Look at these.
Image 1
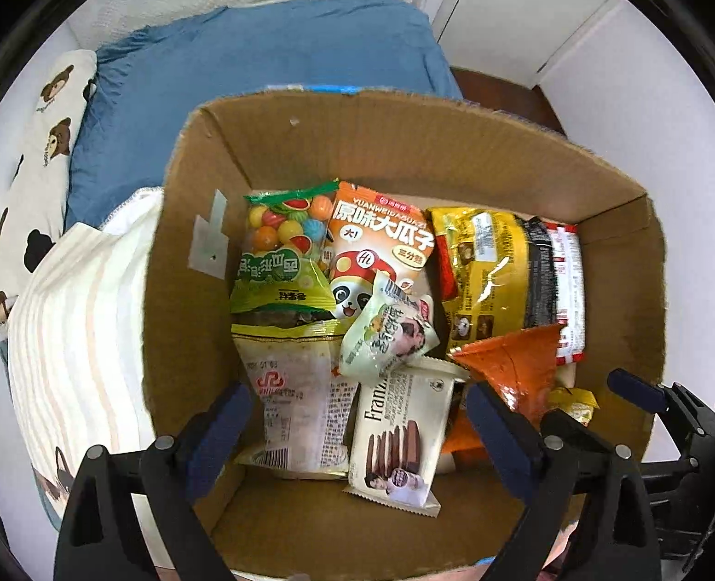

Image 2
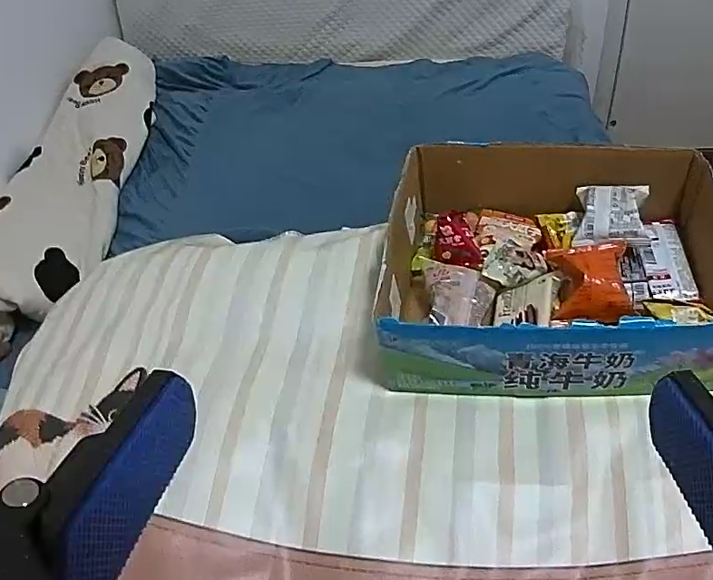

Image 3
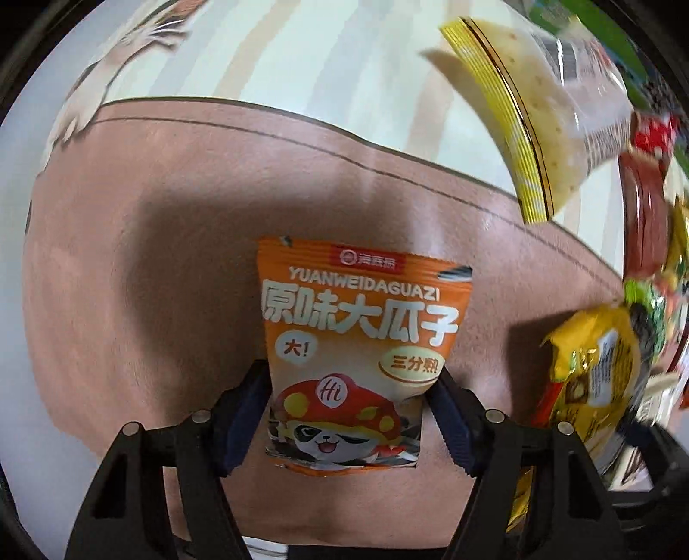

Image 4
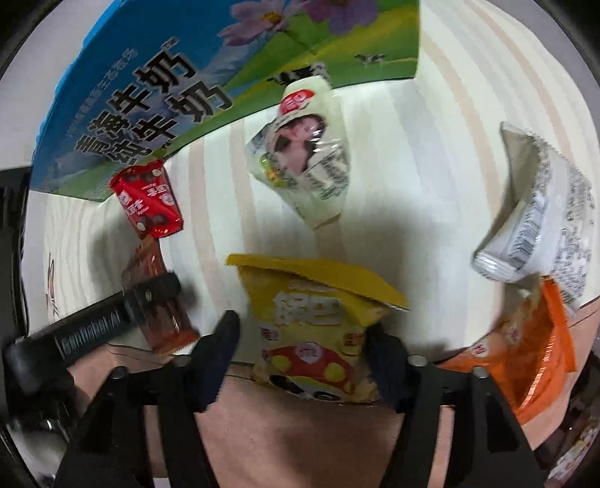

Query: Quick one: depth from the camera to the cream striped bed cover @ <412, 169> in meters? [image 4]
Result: 0.097 m.
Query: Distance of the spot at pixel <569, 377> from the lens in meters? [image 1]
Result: I'd estimate 0.199 m.
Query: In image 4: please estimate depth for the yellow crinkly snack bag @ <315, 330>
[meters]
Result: 0.096 m, roughly.
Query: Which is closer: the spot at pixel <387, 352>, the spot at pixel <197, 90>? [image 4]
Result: It's the spot at pixel <387, 352>.
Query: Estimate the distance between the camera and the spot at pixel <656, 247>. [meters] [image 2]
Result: 0.524 m, roughly.
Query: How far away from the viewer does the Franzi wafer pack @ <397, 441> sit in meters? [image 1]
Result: That's 0.153 m.
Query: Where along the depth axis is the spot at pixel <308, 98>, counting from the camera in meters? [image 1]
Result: I'd say 0.103 m.
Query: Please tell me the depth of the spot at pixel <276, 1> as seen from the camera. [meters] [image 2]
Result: Looks like 1.515 m.
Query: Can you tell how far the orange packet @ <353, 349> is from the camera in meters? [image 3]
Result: Depth: 0.081 m.
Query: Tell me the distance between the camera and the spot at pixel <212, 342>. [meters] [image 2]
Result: I'd estimate 0.518 m.
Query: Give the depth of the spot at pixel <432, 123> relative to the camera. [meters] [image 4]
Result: 0.093 m from the camera.
